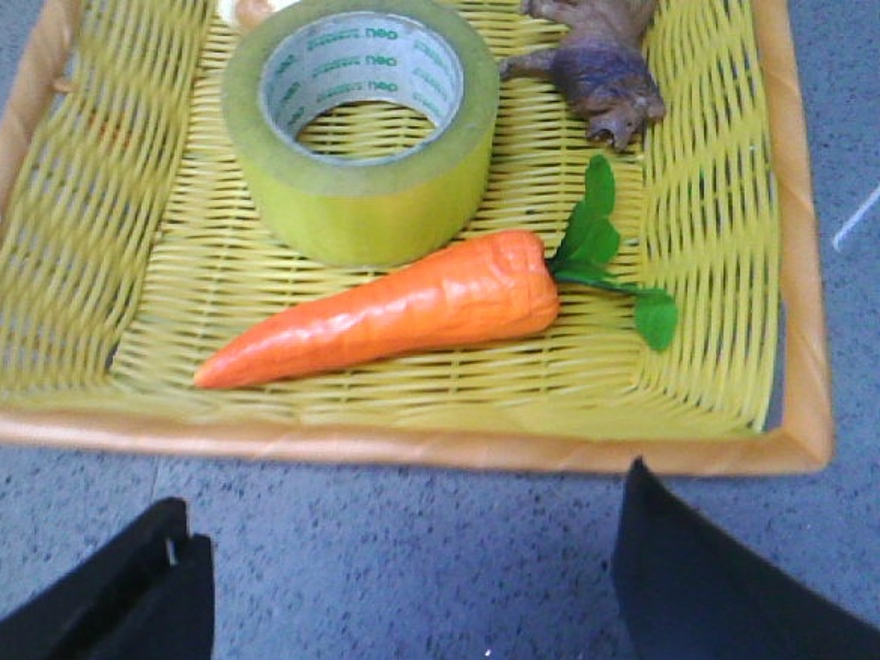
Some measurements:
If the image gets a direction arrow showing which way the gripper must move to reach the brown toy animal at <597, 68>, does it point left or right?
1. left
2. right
2
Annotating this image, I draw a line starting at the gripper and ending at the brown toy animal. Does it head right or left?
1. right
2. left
1
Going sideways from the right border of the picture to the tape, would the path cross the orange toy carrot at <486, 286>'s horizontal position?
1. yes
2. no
1
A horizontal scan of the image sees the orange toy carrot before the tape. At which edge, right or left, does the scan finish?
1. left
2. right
1
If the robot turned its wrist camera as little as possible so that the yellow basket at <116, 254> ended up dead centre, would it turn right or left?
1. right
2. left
2
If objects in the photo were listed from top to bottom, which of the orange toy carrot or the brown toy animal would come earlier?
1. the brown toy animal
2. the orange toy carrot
1
